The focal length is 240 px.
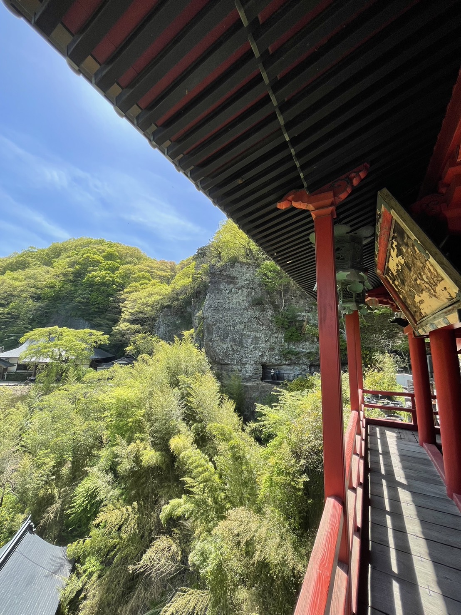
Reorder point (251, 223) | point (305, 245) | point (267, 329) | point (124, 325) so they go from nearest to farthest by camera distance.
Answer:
point (251, 223) → point (305, 245) → point (267, 329) → point (124, 325)

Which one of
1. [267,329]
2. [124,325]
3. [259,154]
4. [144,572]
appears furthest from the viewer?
[124,325]

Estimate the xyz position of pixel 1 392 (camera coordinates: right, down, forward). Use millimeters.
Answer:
(-11029, 4095, 11516)

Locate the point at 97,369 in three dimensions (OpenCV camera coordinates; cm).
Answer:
(-864, 406, 1552)

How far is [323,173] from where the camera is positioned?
1.21 meters

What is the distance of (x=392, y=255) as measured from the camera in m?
1.55

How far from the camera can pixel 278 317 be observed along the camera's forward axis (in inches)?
459

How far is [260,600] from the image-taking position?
2.54 m

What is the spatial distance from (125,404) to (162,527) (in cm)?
288

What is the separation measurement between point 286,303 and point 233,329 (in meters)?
3.05

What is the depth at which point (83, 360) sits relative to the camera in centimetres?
1235

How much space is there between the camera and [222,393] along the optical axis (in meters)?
9.72

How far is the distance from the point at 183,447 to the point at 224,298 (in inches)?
310

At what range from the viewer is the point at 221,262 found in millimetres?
12930

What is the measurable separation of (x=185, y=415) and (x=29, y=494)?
530 cm

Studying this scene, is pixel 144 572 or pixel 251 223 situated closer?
pixel 251 223

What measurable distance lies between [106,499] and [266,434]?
159 inches

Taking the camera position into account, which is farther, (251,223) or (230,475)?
(230,475)

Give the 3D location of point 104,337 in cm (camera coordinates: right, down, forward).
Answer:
(-681, 164, 1292)

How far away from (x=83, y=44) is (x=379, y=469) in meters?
3.63

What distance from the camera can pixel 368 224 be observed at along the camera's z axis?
1937 millimetres

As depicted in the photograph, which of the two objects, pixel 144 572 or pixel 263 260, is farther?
pixel 263 260

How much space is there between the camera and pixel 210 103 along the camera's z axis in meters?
0.98
